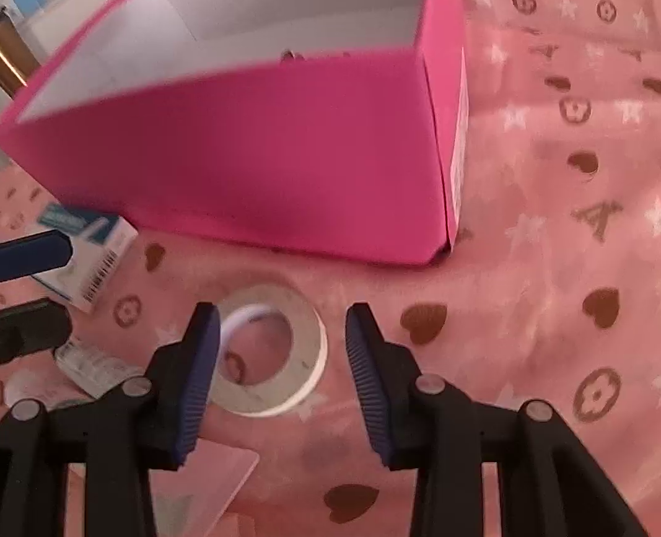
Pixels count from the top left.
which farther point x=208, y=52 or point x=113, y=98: point x=208, y=52
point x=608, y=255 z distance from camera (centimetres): 13
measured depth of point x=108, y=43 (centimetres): 25
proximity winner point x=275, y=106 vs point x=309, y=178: point x=275, y=106
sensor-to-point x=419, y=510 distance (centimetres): 6
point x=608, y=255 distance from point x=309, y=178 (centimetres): 13
